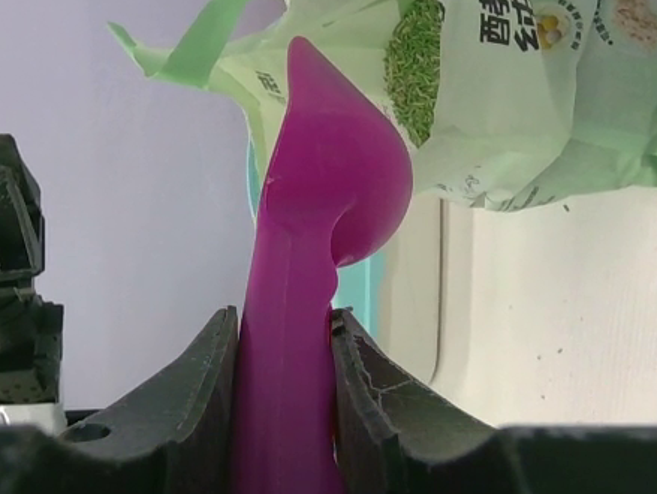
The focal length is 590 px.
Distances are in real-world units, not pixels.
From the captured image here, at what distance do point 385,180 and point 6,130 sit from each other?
0.92 metres

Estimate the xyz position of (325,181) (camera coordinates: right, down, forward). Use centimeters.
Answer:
(-0.1, -1.9, 16.9)

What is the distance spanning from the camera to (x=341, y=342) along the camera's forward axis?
0.12 metres

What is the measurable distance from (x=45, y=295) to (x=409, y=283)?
26.39 inches

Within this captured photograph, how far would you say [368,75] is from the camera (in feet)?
1.37

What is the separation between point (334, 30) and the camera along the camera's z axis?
1.251ft

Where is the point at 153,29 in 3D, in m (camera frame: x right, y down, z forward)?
(-0.293, -0.364, 0.962)

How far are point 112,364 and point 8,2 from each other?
0.62 metres

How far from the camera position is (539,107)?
10.38 inches

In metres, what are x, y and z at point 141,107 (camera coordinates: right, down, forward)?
(-0.317, -0.236, 0.972)

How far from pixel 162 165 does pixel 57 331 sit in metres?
0.53

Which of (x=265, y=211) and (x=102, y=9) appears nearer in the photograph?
(x=265, y=211)

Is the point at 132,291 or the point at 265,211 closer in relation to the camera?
the point at 265,211

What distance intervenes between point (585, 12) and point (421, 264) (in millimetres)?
331

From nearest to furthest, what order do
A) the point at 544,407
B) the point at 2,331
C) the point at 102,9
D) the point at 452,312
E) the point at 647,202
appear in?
the point at 647,202
the point at 2,331
the point at 544,407
the point at 452,312
the point at 102,9

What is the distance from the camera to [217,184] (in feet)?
3.37

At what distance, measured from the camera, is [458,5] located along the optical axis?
0.732 feet

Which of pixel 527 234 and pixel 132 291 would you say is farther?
pixel 132 291

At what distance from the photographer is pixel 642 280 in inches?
14.74

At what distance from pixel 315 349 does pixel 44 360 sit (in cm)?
43.9

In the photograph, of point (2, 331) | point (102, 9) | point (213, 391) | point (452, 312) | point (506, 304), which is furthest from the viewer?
point (102, 9)

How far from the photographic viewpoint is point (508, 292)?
51.2cm

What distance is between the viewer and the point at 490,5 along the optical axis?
0.23 metres
